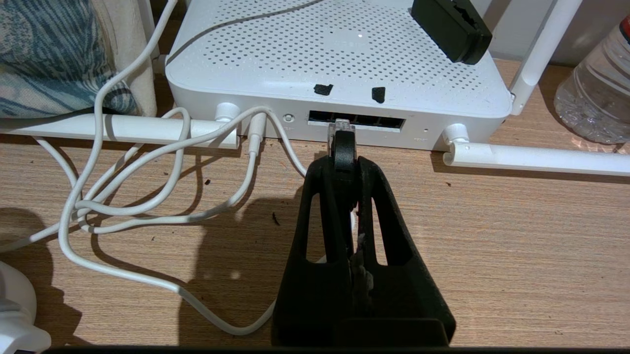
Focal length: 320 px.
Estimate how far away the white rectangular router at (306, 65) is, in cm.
18.9
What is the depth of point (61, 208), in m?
0.162
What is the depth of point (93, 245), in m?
0.154
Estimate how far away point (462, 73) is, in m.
0.195
